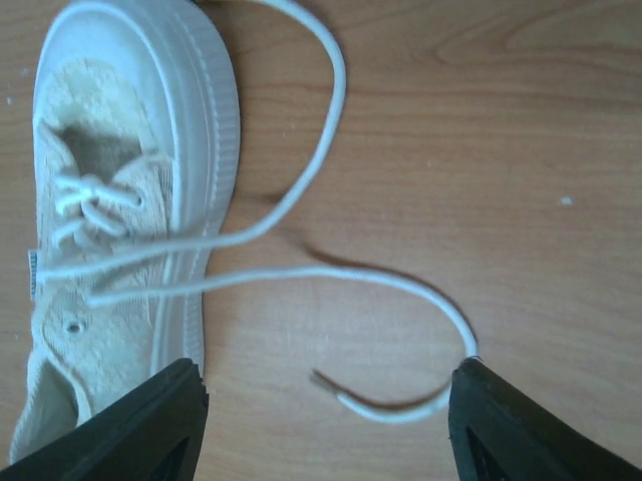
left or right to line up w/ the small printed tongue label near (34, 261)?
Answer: Left
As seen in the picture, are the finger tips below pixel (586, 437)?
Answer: No
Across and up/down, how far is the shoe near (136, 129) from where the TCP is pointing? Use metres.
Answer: Left 0.083 meters, up 0.041 meters
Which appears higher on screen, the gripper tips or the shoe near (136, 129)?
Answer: The shoe near (136, 129)
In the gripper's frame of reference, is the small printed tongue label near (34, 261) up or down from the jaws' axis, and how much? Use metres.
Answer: Down 0.021 meters
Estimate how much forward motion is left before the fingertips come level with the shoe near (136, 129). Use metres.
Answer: ~0.101 meters
